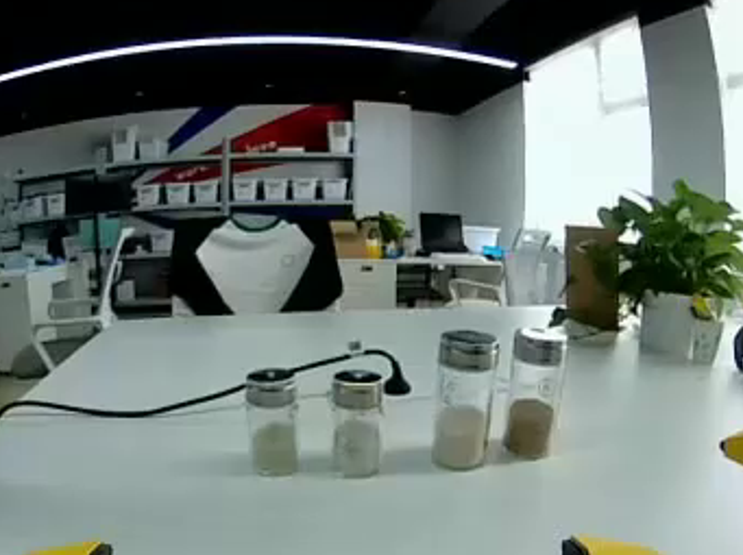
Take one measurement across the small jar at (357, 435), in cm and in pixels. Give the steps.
Real size ≈ 9.5 cm
Opposite edges: (357, 371), (357, 475)
Size in pixels = 475 − 371 = 104 px
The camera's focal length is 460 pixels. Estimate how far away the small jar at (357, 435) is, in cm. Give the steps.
Depth = focal length × real size ÷ size in pixels = 460 × 9.5 ÷ 104 = 42.0 cm
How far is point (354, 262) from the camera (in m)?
2.95
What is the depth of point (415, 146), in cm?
508.9
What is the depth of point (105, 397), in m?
0.58
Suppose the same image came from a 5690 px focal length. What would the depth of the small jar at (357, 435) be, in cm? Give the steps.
Depth = focal length × real size ÷ size in pixels = 5690 × 9.5 ÷ 104 = 519.8 cm
